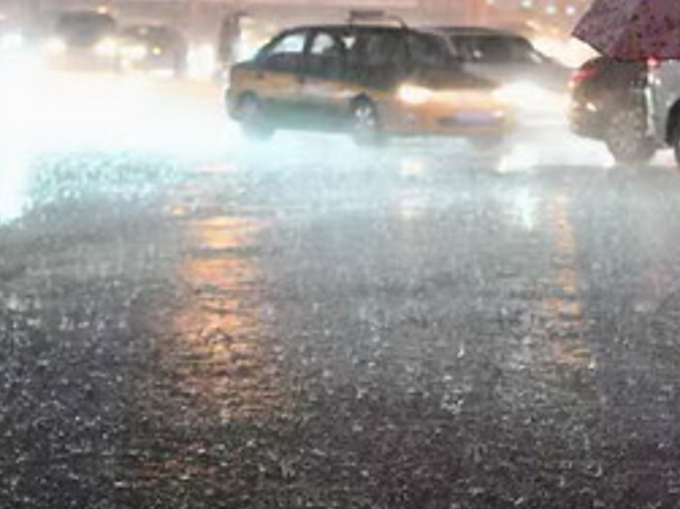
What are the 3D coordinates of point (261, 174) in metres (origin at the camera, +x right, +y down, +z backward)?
(-0.82, -0.84, -24.05)

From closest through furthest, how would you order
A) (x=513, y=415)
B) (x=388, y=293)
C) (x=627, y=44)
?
(x=627, y=44)
(x=513, y=415)
(x=388, y=293)

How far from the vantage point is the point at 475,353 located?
37.2 ft

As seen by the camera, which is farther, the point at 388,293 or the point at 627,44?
the point at 388,293

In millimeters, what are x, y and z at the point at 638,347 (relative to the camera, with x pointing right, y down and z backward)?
(1489, 467, -11462)

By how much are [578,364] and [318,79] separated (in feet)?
58.9

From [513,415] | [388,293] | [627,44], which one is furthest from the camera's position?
[388,293]

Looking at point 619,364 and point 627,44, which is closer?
point 627,44

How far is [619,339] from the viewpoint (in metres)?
11.8

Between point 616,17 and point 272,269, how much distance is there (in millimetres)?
9304

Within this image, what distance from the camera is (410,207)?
65.9ft

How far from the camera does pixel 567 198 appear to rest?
21194mm

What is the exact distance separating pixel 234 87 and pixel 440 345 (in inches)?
746

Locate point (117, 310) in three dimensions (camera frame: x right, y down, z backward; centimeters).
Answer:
(-126, 32, -1306)

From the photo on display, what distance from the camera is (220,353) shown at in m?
11.3

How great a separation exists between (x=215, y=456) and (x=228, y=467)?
221 mm

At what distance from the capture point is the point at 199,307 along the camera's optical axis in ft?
43.1

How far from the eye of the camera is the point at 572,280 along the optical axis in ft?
47.4

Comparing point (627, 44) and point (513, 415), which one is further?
point (513, 415)

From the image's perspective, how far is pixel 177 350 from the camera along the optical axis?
11434 mm

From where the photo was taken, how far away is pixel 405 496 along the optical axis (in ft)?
26.1

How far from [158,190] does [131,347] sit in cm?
1057

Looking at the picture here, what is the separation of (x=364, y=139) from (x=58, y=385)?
59.0 ft
